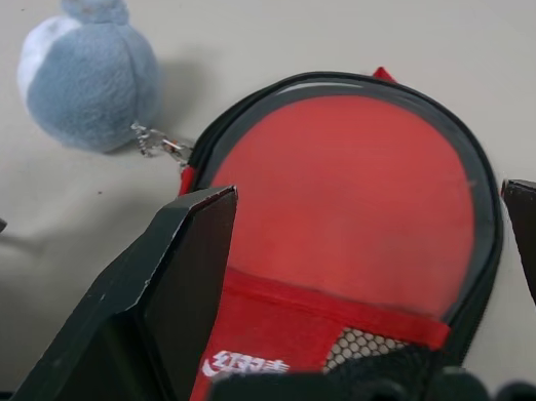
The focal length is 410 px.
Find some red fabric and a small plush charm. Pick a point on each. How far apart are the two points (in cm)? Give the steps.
Red fabric: at (273, 326), depth ~ 18.0 cm
Small plush charm: at (88, 78), depth ~ 20.4 cm
Offset in the image plane ~ 15.1 cm
Depth offset = 20.4 - 18.0 = 2.4 cm
Distance = sqrt(offset in the image plane**2 + depth offset**2) = sqrt(15.1**2 + 2.4**2) = 15.3 cm
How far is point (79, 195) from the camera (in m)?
0.229
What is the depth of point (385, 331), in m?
0.176
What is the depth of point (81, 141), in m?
0.222
